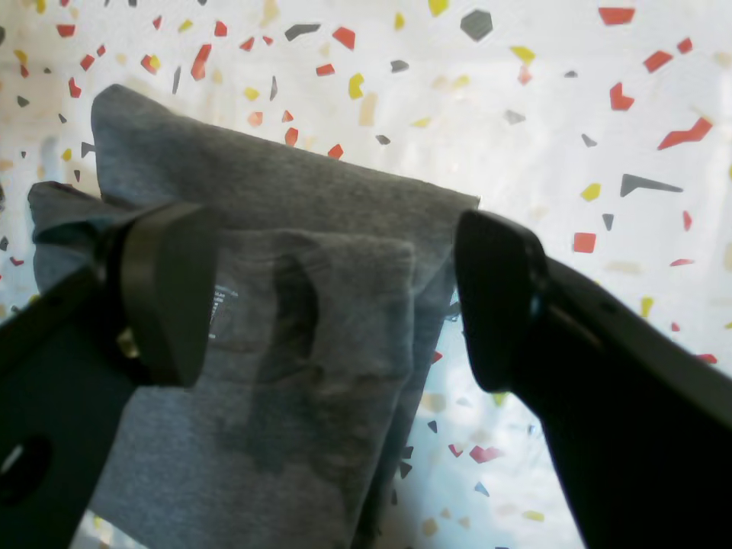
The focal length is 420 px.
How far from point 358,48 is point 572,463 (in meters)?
0.21

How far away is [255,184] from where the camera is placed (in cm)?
20.5

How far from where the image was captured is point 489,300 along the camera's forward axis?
0.294ft

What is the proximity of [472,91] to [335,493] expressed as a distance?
212 millimetres

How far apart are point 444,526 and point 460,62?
24.1 cm

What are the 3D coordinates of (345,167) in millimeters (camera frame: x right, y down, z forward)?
(-10, -51, 199)

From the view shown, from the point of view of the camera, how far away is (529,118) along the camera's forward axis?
205 millimetres

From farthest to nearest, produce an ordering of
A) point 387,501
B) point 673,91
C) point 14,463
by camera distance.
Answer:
point 387,501
point 673,91
point 14,463

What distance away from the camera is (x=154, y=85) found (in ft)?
0.79

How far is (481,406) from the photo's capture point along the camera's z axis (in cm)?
22.2

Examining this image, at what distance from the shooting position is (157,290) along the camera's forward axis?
7.0cm

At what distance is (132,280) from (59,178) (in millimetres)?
261

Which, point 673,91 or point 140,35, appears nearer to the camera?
point 673,91

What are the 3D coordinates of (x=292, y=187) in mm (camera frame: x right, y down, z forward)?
(-36, -42, 201)

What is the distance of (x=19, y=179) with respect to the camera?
0.877ft

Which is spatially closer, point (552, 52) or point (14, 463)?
point (14, 463)

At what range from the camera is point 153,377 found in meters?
0.08

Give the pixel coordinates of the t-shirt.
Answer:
(300, 367)
